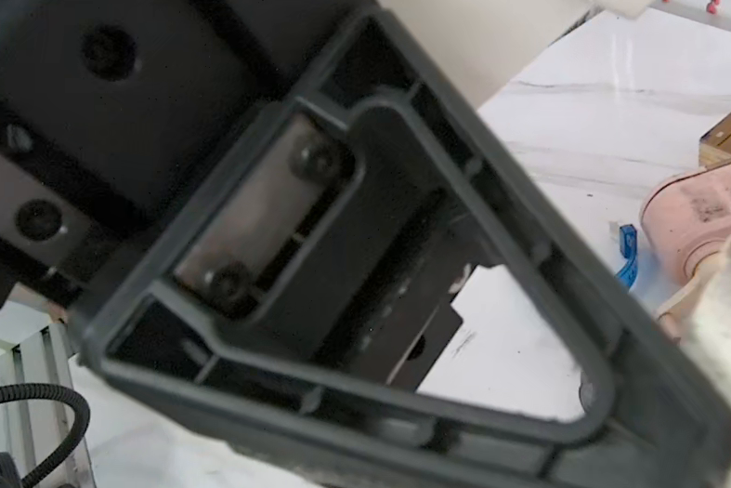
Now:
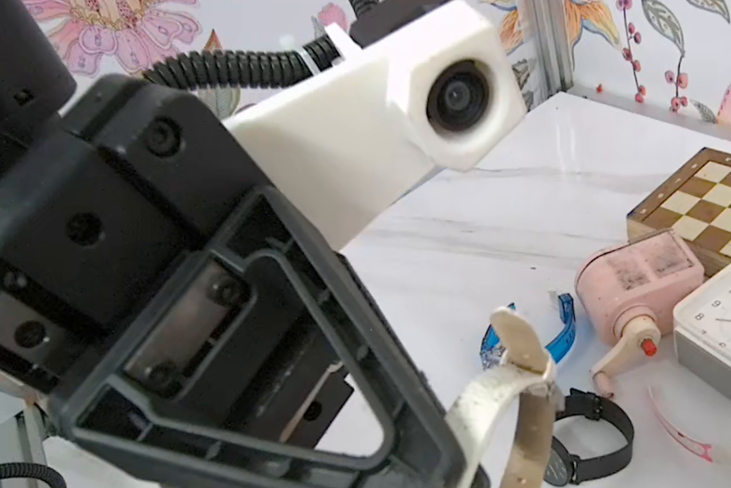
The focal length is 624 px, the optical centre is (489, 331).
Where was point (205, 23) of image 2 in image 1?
out of view
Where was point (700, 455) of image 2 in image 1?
out of view
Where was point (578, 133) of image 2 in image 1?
[636, 46]
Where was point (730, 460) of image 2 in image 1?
out of view
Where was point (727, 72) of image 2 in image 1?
out of view
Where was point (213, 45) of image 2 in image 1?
out of view
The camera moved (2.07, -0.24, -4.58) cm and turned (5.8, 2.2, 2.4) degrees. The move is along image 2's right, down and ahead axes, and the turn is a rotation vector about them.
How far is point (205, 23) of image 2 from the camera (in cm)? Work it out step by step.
Match in image 1: out of view, so can't triangulate
Depth ≈ 62.1 cm
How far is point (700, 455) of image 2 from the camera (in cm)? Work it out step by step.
Match in image 1: out of view, so can't triangulate
Depth ≈ 41.8 cm
